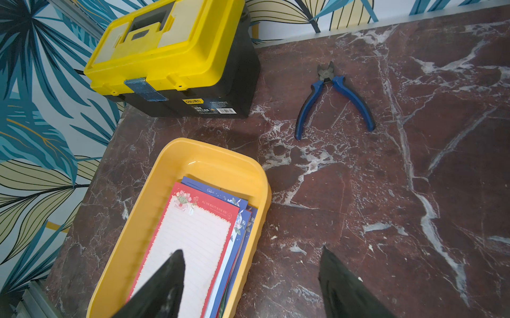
Q1. Looking down from my wrist, is the storage box @ [174, 60] off to my left? Return JSON.
A1. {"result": true}

Q2. How much does the wrist need to advance for the fingertips to be even with the storage box @ [174, 60]? (in cm) Round it. Return JSON.
A2. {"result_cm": 23}

